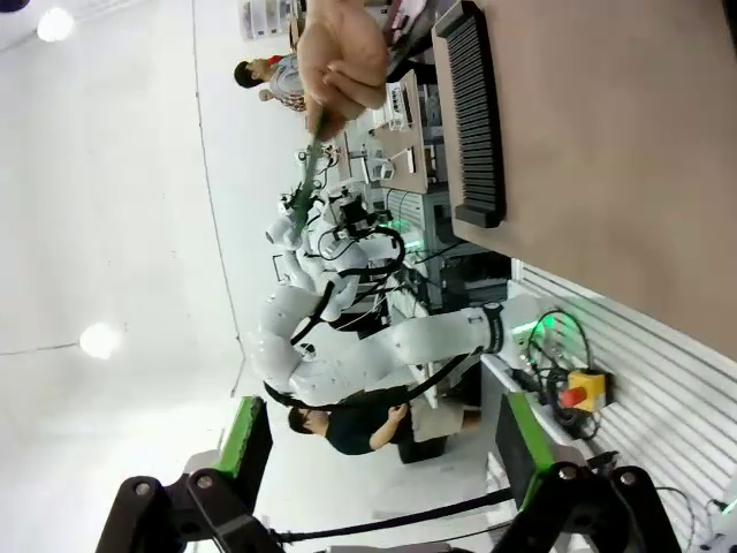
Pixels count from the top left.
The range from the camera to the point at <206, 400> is 4.67 m.
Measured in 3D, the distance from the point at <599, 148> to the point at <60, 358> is 6.84 m.
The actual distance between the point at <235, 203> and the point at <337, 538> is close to 4.21 m.
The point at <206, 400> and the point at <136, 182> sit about 2.96 m from each other.
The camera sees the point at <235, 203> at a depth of 5.17 m.
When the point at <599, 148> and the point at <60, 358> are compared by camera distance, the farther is the point at <60, 358>.
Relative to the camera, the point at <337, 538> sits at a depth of 2.37 m.
